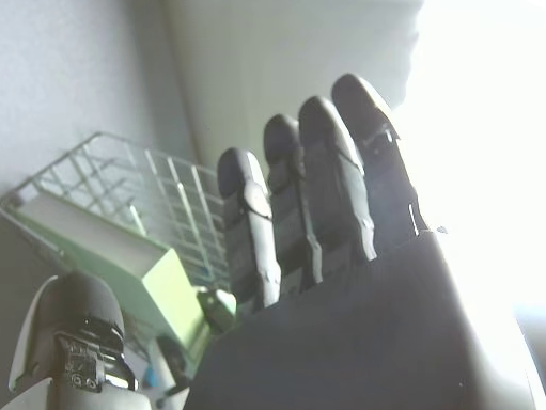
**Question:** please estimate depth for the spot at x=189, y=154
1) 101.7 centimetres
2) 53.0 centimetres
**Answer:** 2

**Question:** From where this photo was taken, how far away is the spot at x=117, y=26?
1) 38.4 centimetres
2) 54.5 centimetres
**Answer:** 1

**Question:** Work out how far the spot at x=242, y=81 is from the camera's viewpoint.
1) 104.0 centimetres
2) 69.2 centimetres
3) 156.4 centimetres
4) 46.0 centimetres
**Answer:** 4

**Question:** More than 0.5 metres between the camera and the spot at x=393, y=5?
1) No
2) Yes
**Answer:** 1

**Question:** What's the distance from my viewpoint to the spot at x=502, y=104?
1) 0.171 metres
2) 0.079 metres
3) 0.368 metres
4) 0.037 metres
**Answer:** 3

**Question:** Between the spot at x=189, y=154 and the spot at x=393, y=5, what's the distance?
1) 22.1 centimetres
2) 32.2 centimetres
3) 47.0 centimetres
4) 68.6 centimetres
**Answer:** 2

